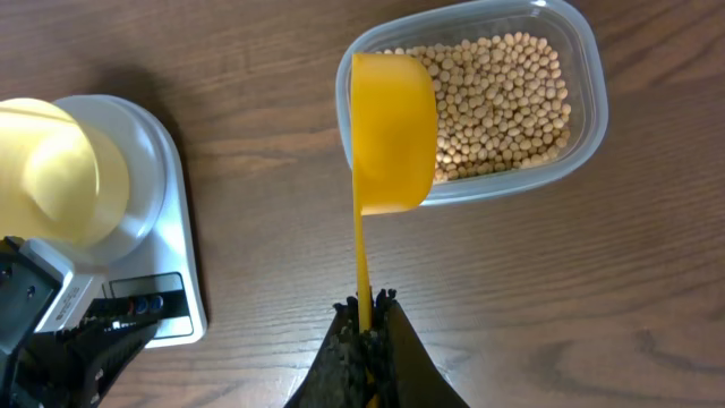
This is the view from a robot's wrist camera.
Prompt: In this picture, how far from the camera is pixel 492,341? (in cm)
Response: 29.0 cm

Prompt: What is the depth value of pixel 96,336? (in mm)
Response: 246 mm

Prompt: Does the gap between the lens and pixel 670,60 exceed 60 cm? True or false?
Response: false

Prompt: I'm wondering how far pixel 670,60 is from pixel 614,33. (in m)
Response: 0.046 m

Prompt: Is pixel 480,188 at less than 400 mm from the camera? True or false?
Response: true

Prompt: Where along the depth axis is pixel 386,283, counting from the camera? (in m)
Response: 0.301 m

